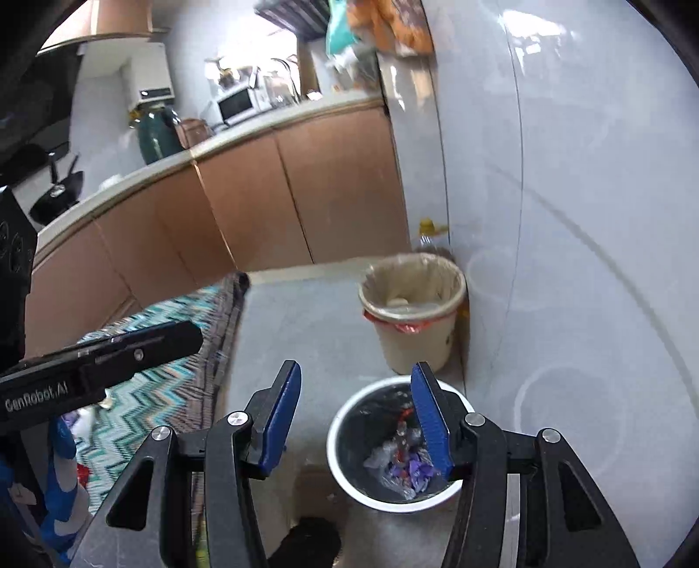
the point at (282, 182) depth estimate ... 103 cm
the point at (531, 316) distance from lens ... 24 cm
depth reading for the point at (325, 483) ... 55 cm
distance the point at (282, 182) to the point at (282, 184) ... 1 cm
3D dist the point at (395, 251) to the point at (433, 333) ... 61 cm
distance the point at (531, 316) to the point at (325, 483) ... 60 cm
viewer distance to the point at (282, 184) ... 103 cm
